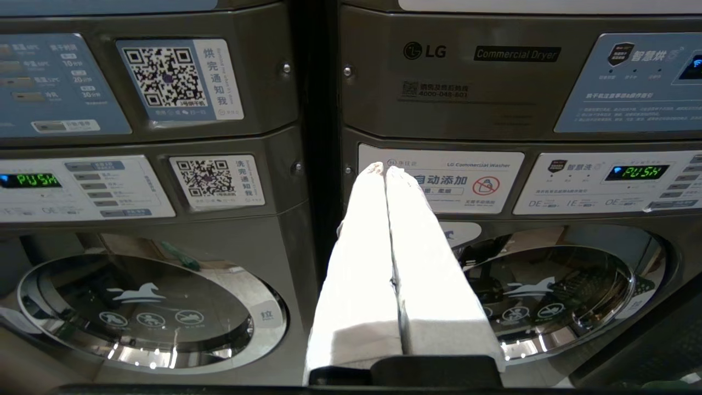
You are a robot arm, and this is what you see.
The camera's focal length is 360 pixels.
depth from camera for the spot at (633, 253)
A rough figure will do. 597 millimeters
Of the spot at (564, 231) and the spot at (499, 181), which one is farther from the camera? the spot at (564, 231)
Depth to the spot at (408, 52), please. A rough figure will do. 334 millimeters
